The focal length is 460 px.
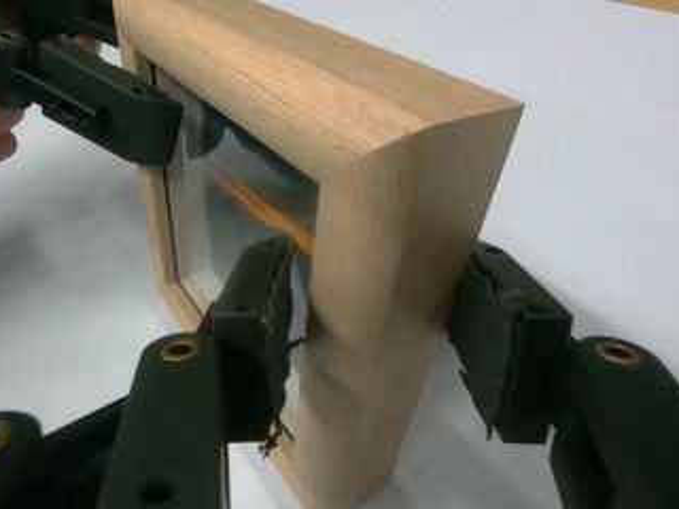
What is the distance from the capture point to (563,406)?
0.070 metres

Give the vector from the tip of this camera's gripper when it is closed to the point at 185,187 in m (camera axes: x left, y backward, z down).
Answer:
(0.052, -0.027, -0.027)

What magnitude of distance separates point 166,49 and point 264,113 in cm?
5.6

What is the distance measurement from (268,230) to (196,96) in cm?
4.6

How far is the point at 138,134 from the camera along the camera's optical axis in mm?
128

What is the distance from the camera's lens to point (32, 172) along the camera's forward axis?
0.994 ft

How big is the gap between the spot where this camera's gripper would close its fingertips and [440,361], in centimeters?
6.9

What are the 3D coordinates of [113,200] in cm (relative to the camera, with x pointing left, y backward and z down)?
(13.3, -26.6, -3.2)

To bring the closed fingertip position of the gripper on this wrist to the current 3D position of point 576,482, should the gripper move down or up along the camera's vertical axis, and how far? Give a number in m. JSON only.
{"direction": "down", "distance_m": 0.025}

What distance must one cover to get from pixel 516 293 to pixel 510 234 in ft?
0.409

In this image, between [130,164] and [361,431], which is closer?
[361,431]

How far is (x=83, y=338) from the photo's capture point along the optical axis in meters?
0.206

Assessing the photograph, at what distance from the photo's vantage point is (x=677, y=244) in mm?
175

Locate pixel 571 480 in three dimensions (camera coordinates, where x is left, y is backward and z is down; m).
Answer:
(-0.033, -0.066, 0.032)

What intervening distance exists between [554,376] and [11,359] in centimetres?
23.0

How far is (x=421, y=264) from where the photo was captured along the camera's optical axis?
2.98 inches

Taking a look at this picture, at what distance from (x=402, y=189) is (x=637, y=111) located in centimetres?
21.5

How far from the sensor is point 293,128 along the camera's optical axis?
7.1cm

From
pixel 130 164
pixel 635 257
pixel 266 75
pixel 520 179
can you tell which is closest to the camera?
pixel 266 75

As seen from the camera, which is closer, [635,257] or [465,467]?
[465,467]

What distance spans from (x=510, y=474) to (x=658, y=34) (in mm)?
249

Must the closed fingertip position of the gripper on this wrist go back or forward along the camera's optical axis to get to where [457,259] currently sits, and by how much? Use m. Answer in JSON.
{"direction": "back", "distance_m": 0.029}

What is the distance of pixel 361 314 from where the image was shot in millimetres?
76

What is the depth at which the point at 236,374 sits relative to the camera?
7.2 centimetres

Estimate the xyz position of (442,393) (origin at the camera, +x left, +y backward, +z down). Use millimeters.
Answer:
(-35, -159, 47)

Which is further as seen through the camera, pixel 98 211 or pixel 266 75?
pixel 98 211

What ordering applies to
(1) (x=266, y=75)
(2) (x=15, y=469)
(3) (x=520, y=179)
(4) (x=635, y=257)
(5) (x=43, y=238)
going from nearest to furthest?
(2) (x=15, y=469) < (1) (x=266, y=75) < (4) (x=635, y=257) < (3) (x=520, y=179) < (5) (x=43, y=238)
